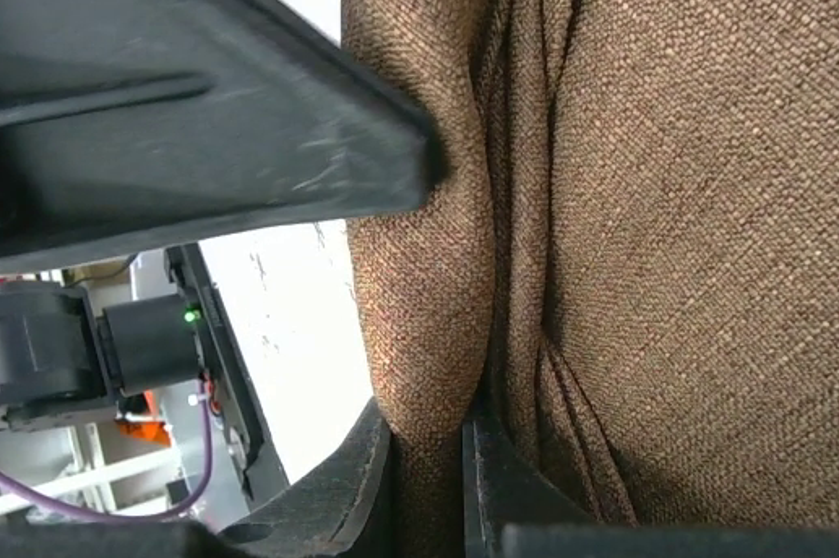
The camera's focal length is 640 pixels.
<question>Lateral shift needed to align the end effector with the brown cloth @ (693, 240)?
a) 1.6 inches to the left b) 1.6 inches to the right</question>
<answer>b</answer>
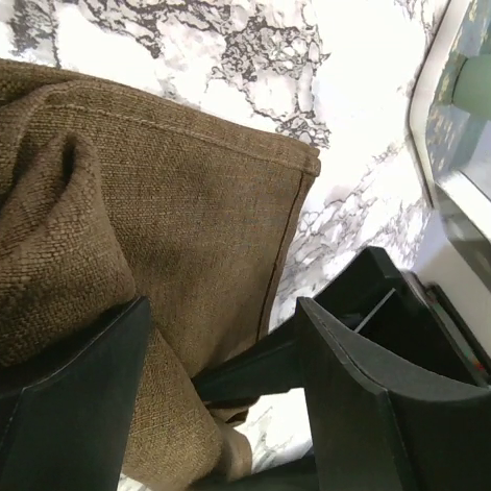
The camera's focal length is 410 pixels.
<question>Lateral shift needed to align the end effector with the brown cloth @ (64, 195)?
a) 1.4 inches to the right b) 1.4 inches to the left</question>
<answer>b</answer>
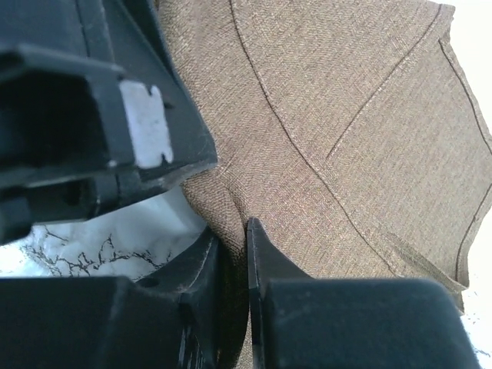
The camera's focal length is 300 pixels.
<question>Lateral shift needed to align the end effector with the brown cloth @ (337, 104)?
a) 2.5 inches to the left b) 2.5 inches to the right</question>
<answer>b</answer>
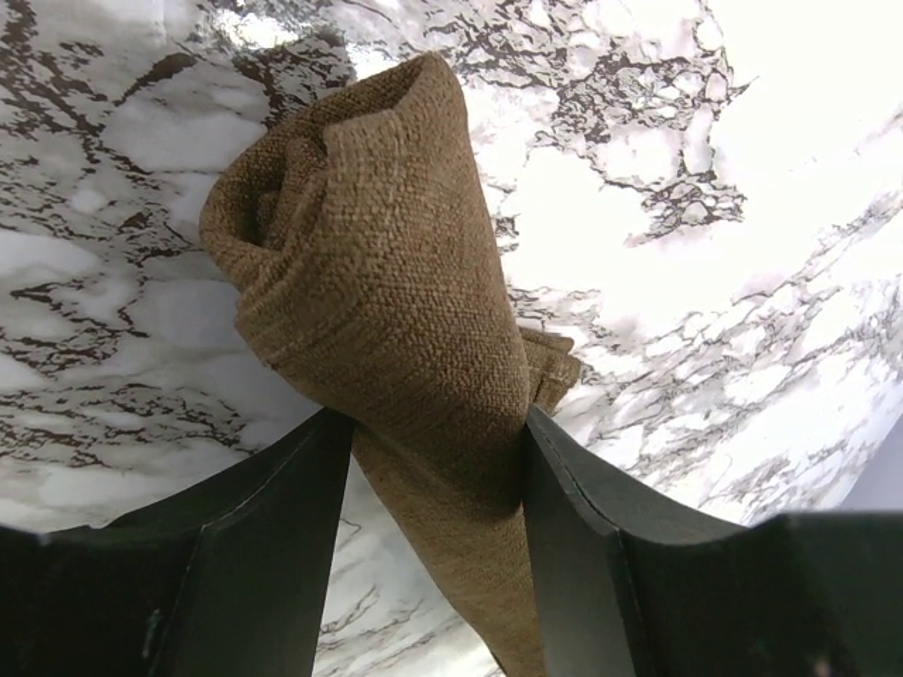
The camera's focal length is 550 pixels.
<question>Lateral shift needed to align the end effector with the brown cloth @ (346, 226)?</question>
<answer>0.4 inches to the left.</answer>
